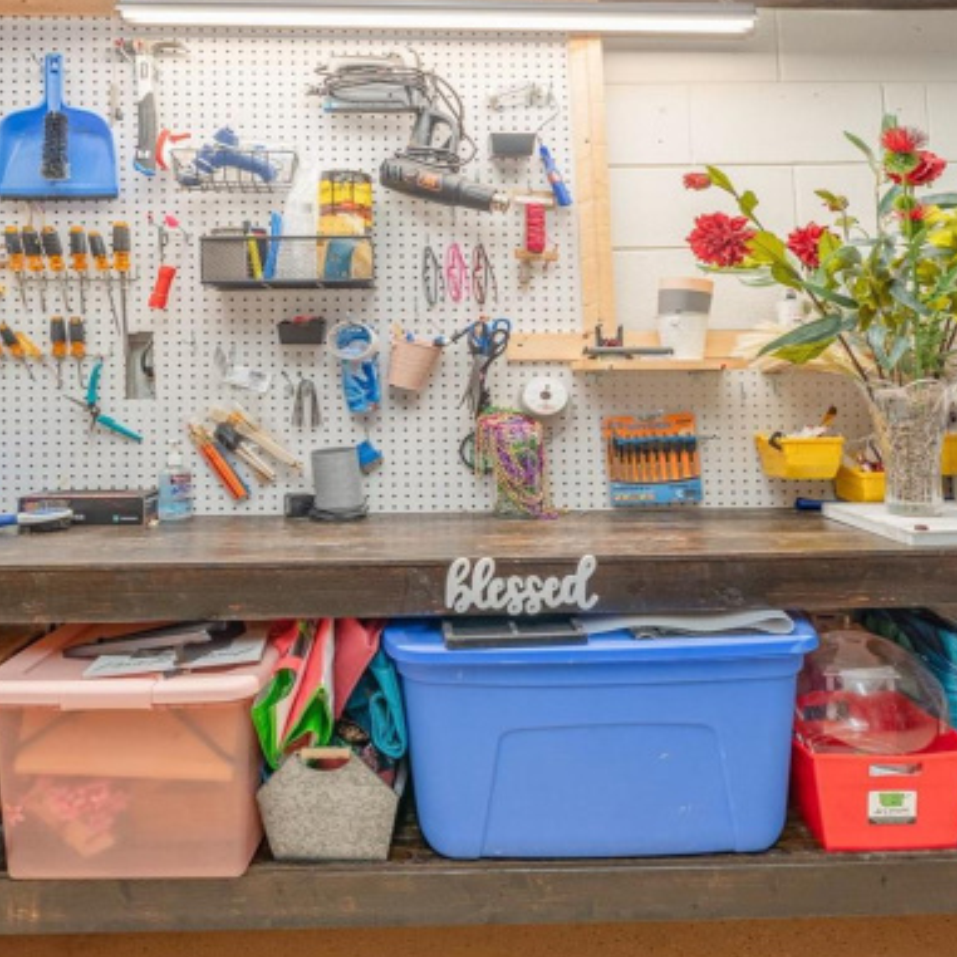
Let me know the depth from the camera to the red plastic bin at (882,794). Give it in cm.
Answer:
167.9 cm
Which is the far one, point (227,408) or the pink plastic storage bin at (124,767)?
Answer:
Point (227,408)
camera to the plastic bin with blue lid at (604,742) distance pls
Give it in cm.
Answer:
168.1 cm
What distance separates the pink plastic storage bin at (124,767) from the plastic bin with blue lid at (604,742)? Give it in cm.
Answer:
77.2 cm
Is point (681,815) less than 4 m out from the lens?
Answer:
Yes
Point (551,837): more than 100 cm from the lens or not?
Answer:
Yes
